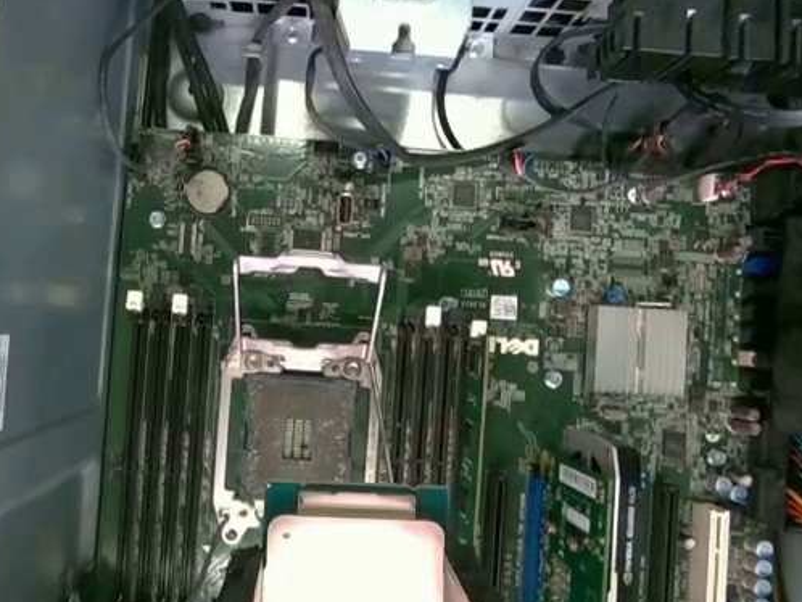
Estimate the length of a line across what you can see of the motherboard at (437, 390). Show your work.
Actual size ~ 30.4 cm
Edges: (112, 366), (758, 415)
Size in the image = sqrt((758 - 112)**2 + (415 - 366)**2) = 648 px
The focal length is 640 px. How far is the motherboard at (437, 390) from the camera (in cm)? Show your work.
Depth = focal length * actual size / size in the image = 640 * 30.4 / 648 = 30.0 cm
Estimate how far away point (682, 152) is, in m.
0.31
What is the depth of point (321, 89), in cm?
32.2
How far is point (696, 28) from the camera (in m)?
0.24
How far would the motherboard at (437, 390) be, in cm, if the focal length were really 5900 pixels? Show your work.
Depth = focal length * actual size / size in the image = 5900 * 30.4 / 648 = 276.8 cm
